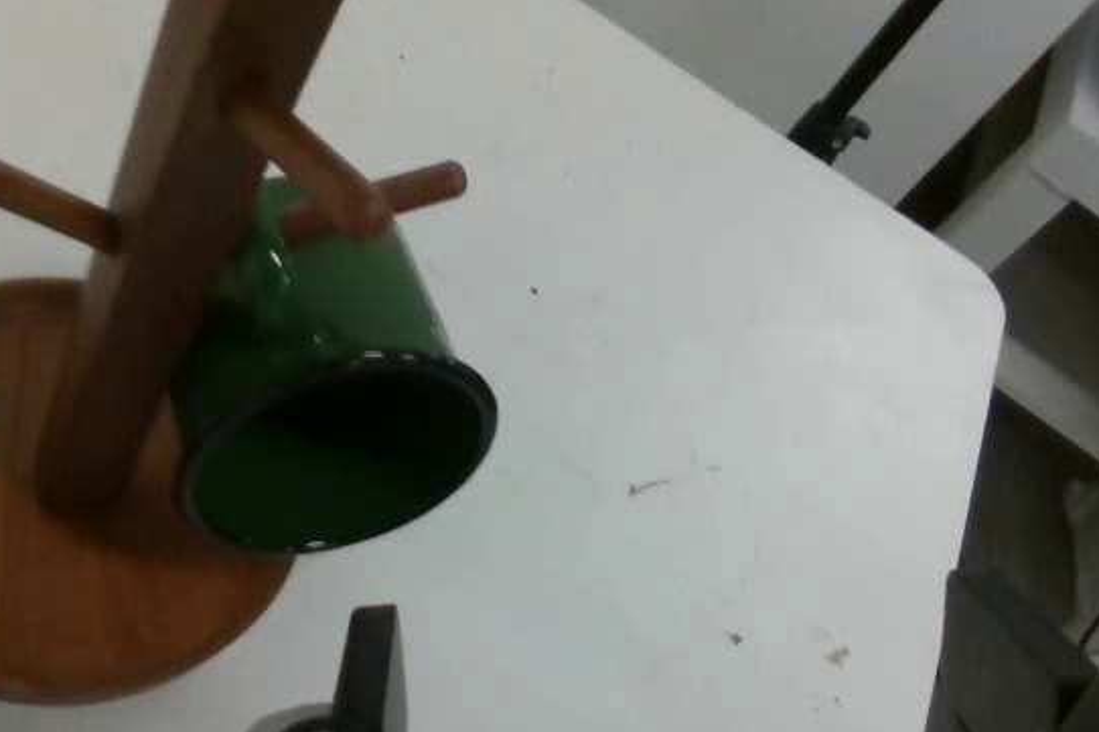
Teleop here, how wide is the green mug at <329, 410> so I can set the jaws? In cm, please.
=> 9.0 cm
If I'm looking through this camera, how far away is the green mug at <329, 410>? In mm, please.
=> 393 mm
